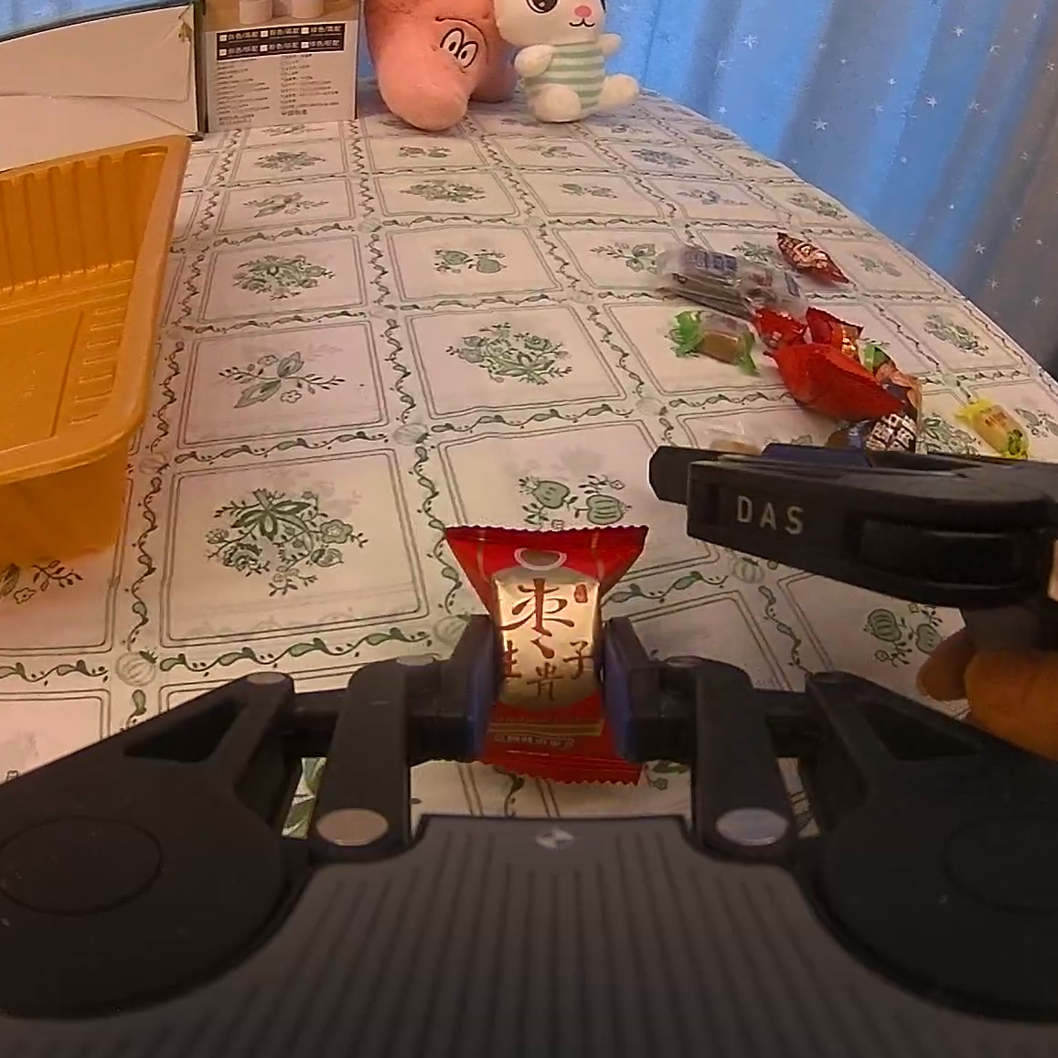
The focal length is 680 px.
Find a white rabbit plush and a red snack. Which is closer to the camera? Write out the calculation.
White rabbit plush: at (548, 5), depth ~ 48.6 cm
Red snack: at (542, 587), depth ~ 15.1 cm
Compare the depths: 15.1 < 48.6
Closer: red snack
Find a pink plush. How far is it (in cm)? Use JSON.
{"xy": [435, 46], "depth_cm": 50.0}
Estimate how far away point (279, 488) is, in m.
0.23
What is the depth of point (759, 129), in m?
0.86
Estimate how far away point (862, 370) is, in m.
0.28
